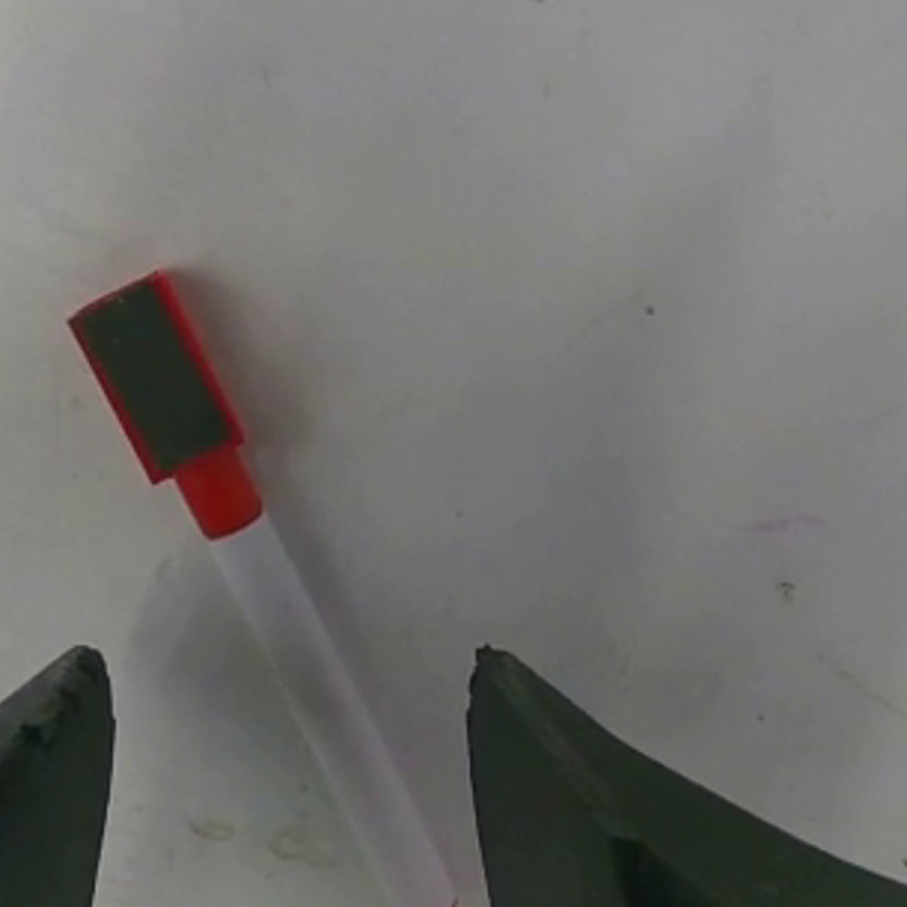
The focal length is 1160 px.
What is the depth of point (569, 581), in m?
0.165
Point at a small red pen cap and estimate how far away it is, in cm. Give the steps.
Pixel: (135, 334)
Endpoints: (113, 291), (233, 531)
Apparent size = √((233 − 113)² + (531 − 291)²) = 268 px
Actual size ≈ 3.4 cm
Distance = focal length × actual size ÷ apparent size = 1160 × 3.4 ÷ 268 = 14.7 cm
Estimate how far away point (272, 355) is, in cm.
15.3
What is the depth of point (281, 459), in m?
0.157
